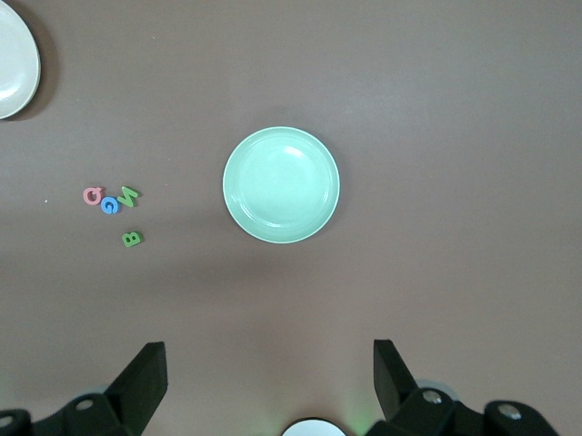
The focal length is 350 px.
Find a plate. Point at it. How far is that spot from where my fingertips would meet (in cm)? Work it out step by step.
Where the fingertips would meet: pixel (269, 347), depth ≈ 16.4 cm
Plate: pixel (282, 176), depth ≈ 61.4 cm
Forward = object depth − fingertip depth = 61.4 − 16.4 = 45.0 cm
Right of the fingertips ≈ -0.8 cm
Down from the fingertips ≈ -13.4 cm
Straight-line distance = √(forward² + right² + down²) = √(45.0² + (-0.8)² + (-13.4)²) = 47.0 cm
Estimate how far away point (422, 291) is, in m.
0.645
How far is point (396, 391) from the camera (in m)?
0.114
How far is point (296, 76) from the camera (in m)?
0.585
